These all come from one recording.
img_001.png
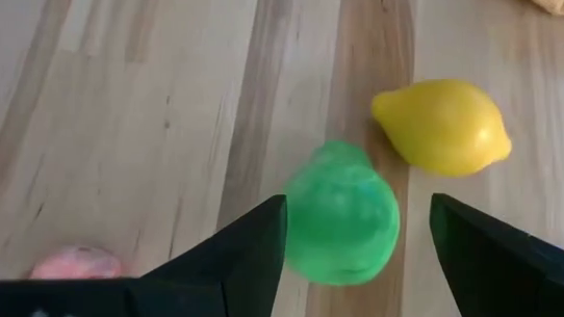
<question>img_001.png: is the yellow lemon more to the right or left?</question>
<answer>Right</answer>
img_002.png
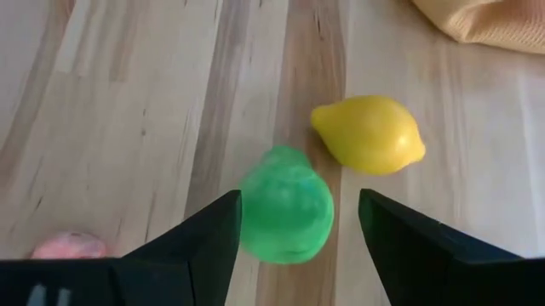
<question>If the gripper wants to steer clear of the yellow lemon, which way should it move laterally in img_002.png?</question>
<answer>Left</answer>
